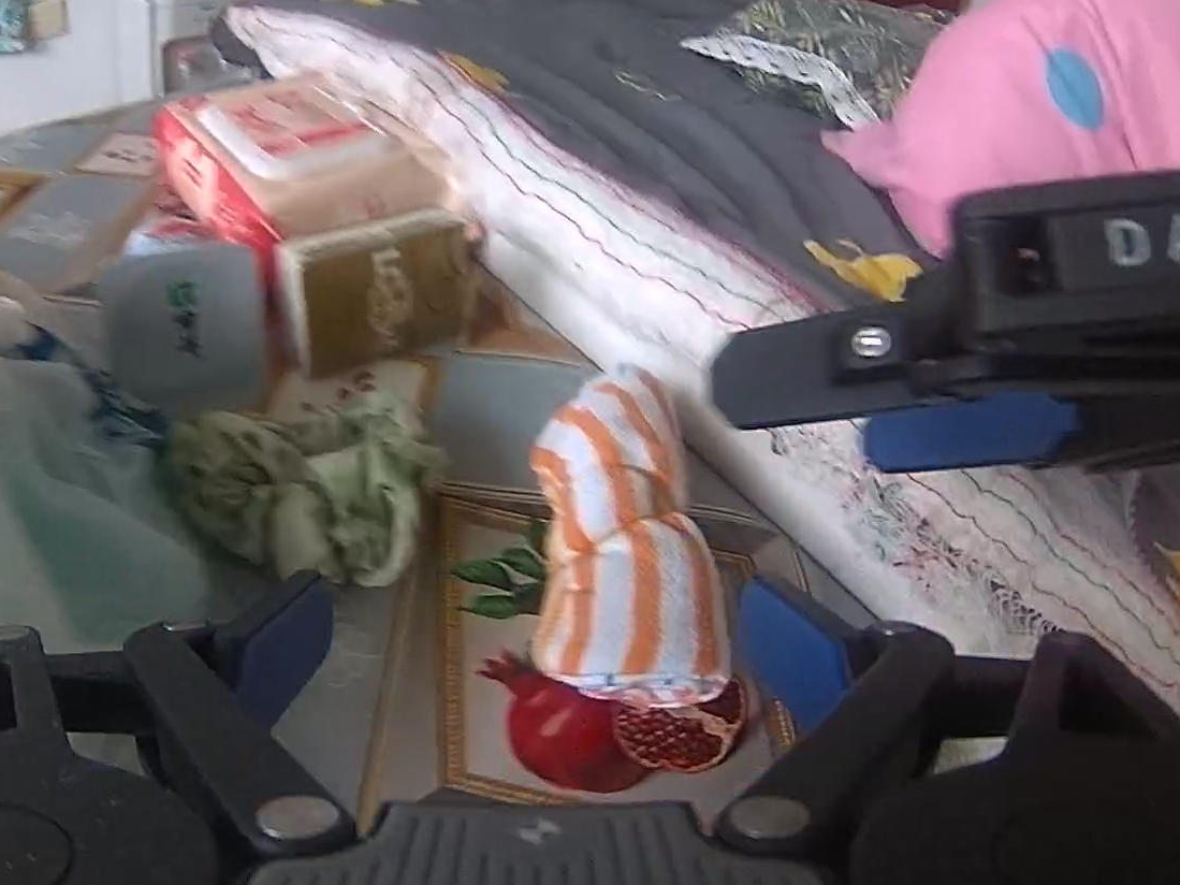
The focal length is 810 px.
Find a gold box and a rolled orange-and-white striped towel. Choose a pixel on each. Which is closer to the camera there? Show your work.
Gold box: at (384, 299), depth ≈ 31.3 cm
Rolled orange-and-white striped towel: at (626, 535), depth ≈ 21.7 cm
Compare the depths: 21.7 < 31.3
Answer: rolled orange-and-white striped towel
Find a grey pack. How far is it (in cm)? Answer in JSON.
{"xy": [186, 331], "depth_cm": 27.7}
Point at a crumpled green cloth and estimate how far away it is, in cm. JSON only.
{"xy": [304, 492], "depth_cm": 22.7}
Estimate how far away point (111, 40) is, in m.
1.485
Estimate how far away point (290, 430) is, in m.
0.248
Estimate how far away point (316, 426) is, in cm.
25.4
